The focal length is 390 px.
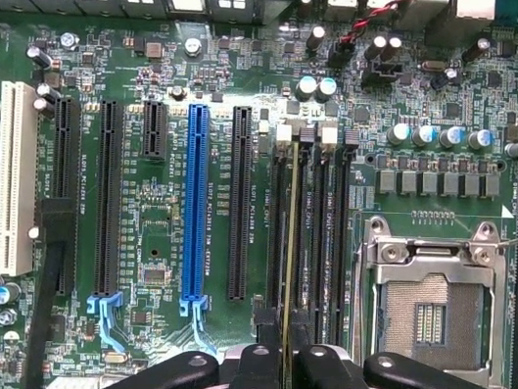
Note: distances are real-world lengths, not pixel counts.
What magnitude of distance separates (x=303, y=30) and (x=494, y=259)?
0.146 meters

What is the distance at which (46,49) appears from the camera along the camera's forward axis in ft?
0.608

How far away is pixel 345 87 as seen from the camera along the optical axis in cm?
19.2

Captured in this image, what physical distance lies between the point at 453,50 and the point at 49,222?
0.676 ft

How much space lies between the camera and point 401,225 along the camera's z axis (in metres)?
0.189

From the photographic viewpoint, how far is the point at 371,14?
0.161 metres

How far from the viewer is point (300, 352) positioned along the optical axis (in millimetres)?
112

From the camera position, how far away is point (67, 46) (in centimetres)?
18.4

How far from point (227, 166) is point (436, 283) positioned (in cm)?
11.7

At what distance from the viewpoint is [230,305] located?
0.606 feet

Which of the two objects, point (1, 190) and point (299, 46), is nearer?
point (1, 190)

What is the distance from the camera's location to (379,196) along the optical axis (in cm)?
19.0

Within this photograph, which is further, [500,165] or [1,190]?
[500,165]

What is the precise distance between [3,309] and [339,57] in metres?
0.199

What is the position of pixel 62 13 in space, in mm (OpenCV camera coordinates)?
(-94, -87, 186)

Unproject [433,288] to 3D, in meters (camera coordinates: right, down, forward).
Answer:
(0.085, 0.046, 0.187)
